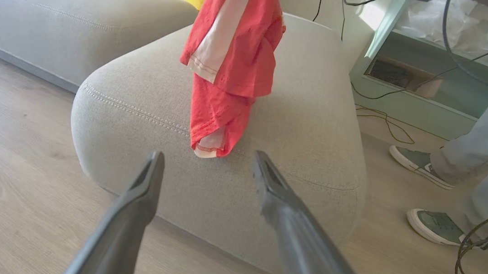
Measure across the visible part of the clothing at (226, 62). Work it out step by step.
Physical span ≈ 11.2 cm
Edges: (182, 53), (273, 73)
Span in pixels = √((273 - 182)² + (73 - 53)²) = 93 px
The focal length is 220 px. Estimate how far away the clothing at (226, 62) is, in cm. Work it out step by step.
Depth = focal length · physical span / span in pixels = 220 · 11.2 / 93 = 26.5 cm
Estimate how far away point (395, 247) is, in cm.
63.9
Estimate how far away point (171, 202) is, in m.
0.41
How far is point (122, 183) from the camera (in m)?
0.43
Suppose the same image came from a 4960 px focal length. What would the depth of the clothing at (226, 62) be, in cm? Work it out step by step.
Depth = focal length · physical span / span in pixels = 4960 · 11.2 / 93 = 597.3 cm
